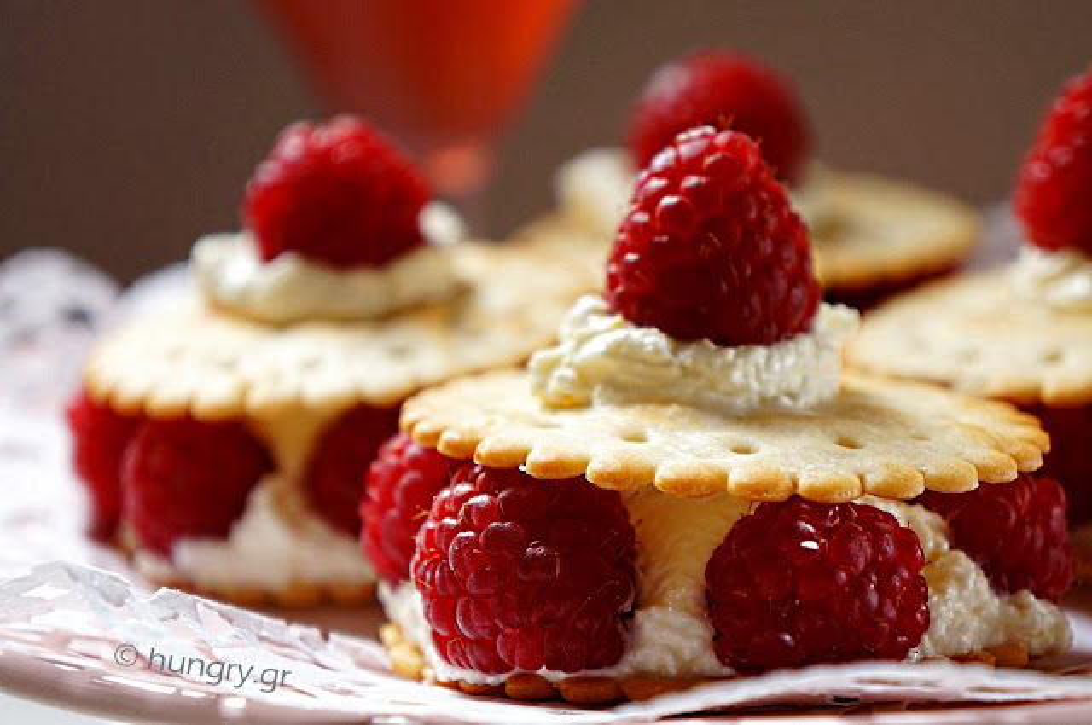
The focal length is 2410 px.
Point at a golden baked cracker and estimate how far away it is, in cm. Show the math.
Pixel: (604, 684)
Opposite edges: (400, 674), (1024, 664)
Size in pixels = √((1024 − 400)² + (674 − 664)²) = 624 px
Real size ≈ 5.6 cm
Depth = focal length × real size / size in pixels = 2410 × 5.6 / 624 = 21.6 cm
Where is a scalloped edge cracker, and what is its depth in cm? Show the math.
Pixel: (739, 447)
Opposite edges: (401, 422), (1046, 447)
Size in pixels = √((1046 − 401)² + (447 − 422)²) = 645 px
Real size ≈ 6.0 cm
Depth = focal length × real size / size in pixels = 2410 × 6.0 / 645 = 22.4 cm
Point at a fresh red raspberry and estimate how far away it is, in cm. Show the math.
Pixel: (526, 572)
Opposite edges: (417, 536), (632, 608)
Size in pixels = √((632 − 417)² + (608 − 536)²) = 227 px
Real size ≈ 2.0 cm
Depth = focal length × real size / size in pixels = 2410 × 2.0 / 227 = 21.2 cm
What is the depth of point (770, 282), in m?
0.23
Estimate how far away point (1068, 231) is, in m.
0.28
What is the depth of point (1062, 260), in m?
0.28
